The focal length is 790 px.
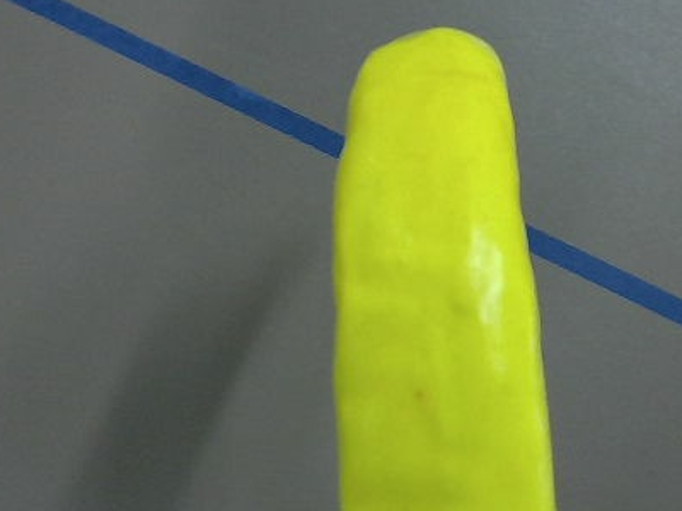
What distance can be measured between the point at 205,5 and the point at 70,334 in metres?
0.147

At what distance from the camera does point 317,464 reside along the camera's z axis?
12.69 inches

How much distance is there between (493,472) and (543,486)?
0.010 m

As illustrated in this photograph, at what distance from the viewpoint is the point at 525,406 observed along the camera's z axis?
126mm

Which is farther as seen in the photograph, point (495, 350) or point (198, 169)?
point (198, 169)

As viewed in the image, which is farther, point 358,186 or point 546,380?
point 546,380

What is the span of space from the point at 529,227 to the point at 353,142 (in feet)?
0.643

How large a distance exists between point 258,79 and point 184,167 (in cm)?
4.8

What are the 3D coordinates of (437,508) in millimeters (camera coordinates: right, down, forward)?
(15, 38, 122)

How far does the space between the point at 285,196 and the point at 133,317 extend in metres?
0.078

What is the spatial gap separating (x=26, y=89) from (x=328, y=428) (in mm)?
187

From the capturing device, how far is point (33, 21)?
0.331 m

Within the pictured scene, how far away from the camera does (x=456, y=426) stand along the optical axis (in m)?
0.123

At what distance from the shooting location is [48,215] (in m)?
0.328

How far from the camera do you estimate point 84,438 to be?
1.063 feet

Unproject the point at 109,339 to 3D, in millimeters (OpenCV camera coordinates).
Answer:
(-93, 34, 326)

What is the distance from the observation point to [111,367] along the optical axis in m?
0.325

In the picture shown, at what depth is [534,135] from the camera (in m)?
0.326

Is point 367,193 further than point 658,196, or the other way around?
point 658,196

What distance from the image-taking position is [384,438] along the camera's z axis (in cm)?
12.6

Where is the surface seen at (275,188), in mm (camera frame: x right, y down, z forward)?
(-27, -28, 327)
